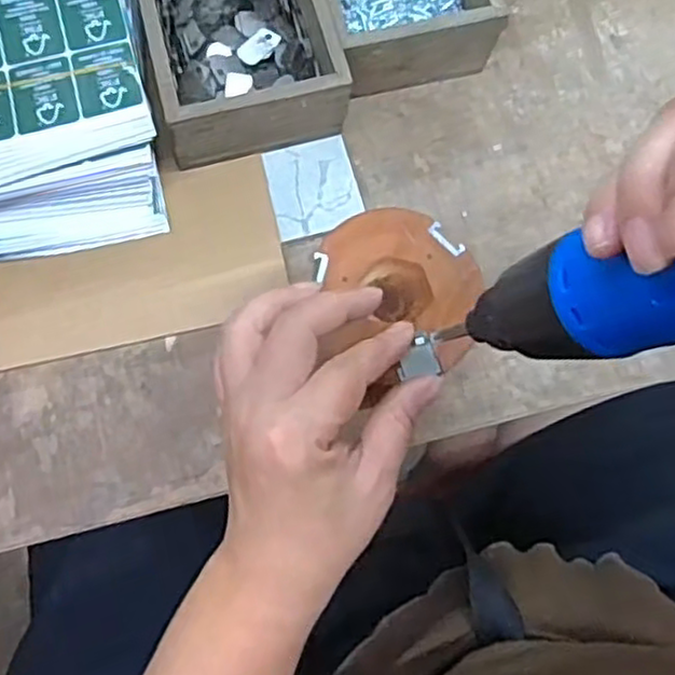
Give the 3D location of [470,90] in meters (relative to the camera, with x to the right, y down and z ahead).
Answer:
(0.083, -0.159, 0.456)

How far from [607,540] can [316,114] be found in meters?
0.310

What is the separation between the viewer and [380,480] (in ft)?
0.996

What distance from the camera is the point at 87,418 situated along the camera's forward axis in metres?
0.403

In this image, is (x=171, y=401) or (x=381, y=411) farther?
(x=171, y=401)

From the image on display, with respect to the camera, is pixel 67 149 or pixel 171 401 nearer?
pixel 67 149

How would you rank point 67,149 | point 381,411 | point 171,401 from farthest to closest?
1. point 171,401
2. point 67,149
3. point 381,411

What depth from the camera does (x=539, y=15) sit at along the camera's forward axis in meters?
0.467

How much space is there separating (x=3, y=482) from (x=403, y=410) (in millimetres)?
224

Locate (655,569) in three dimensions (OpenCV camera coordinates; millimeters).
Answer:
(183, 130, 476)

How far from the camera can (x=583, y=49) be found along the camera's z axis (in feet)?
1.524

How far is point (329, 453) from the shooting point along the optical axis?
0.286m

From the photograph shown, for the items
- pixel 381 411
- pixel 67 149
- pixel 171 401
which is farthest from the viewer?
pixel 171 401

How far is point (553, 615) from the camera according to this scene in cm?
37.9

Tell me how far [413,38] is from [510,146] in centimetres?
9.6

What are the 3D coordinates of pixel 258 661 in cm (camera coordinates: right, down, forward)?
(-3.1, 11.6, 29.2)

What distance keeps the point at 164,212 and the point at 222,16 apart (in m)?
0.123

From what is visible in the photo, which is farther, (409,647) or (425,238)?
(409,647)

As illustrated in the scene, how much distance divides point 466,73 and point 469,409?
0.202m

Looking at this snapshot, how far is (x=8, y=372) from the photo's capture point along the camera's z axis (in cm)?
40.3

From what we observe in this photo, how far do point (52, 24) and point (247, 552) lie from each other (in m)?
0.288

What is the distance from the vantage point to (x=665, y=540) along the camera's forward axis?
47.6 centimetres

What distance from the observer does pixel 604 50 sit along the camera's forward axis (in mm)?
465
